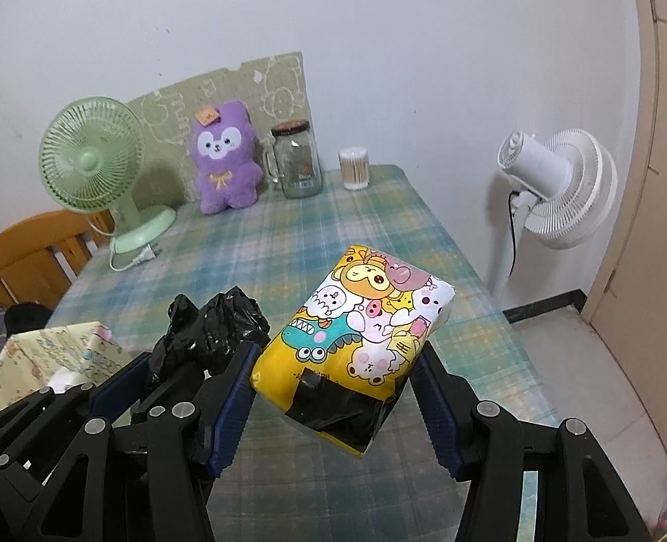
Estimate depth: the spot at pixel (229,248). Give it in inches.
19 in
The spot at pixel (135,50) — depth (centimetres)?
44 cm
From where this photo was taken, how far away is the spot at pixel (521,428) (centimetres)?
6 cm
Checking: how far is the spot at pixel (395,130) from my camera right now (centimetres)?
64 cm
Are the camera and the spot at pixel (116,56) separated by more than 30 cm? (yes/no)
Yes
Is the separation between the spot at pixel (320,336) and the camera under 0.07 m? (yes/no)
No
